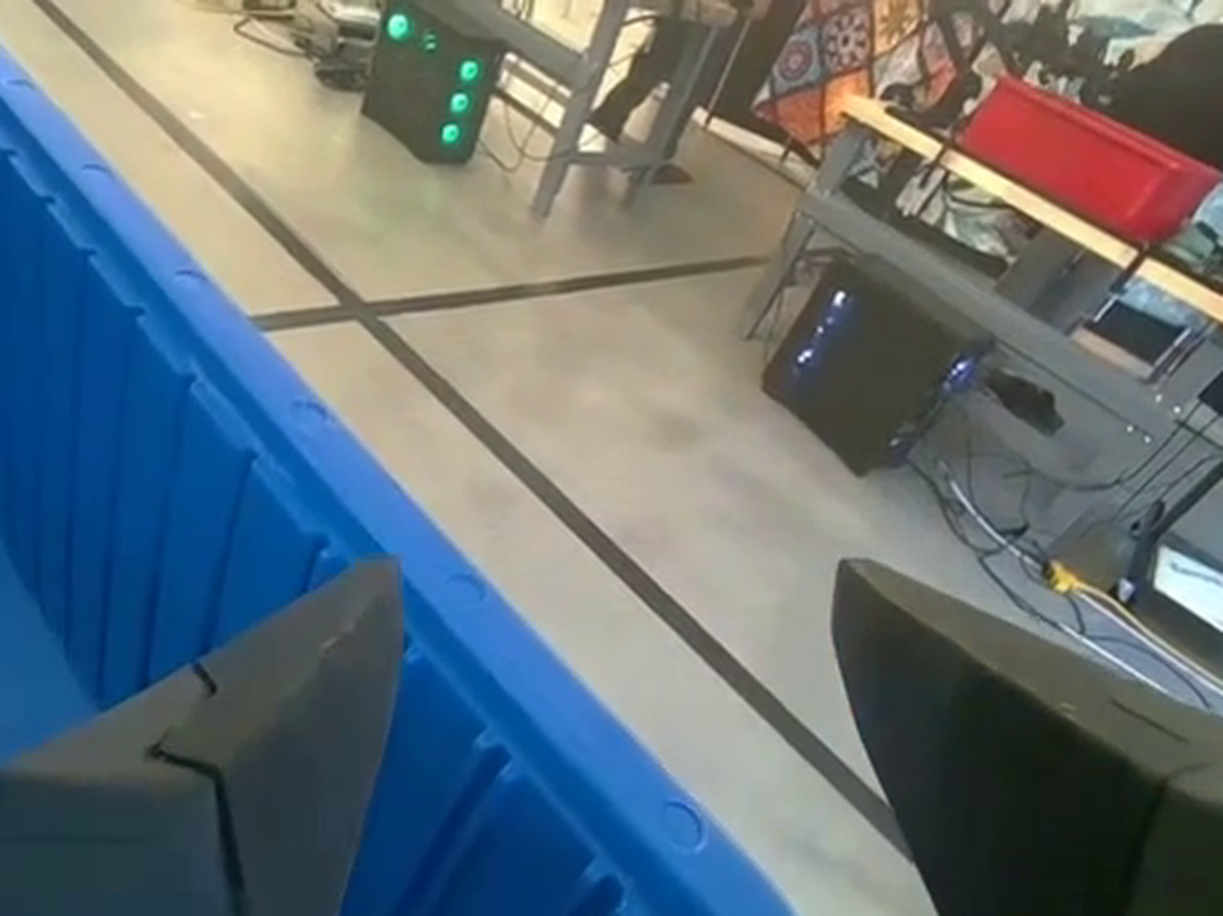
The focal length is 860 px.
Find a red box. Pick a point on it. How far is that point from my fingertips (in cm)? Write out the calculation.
Where the fingertips would meet: at (608, 620), depth ≈ 10.9 cm
Red box: at (1123, 181), depth ≈ 214.0 cm
Forward = object depth - fingertip depth = 214.0 - 10.9 = 203.1 cm
Right of the fingertips ≈ 150.9 cm
Down from the fingertips ≈ -76.2 cm
Distance = √(forward² + right² + down²) = √(203.1² + 150.9² + (-76.2)²) = 264.2 cm
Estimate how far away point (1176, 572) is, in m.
2.397
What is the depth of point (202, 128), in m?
2.785
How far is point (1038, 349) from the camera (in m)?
2.346
